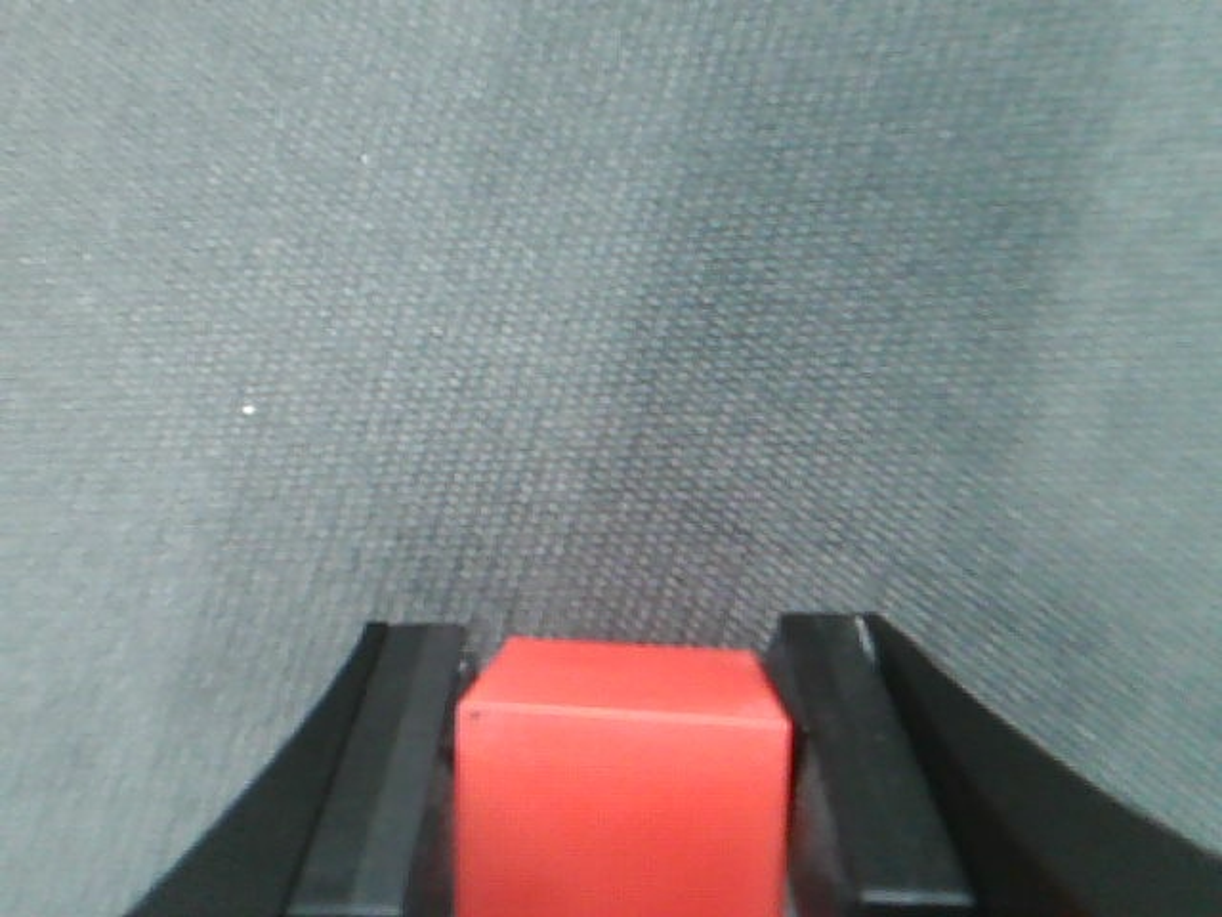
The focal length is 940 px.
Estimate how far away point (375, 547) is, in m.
0.129
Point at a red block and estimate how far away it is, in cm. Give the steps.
Position in the image: (625, 768)
Edges: (457, 777), (787, 777)
Span in pixels = 787 - 457 = 330 px
Real span ≈ 3.2 cm
Depth = focal length · real span / span in pixels = 940 · 3.2 / 330 = 9.1 cm
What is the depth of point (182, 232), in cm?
13.1
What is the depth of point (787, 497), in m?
0.127
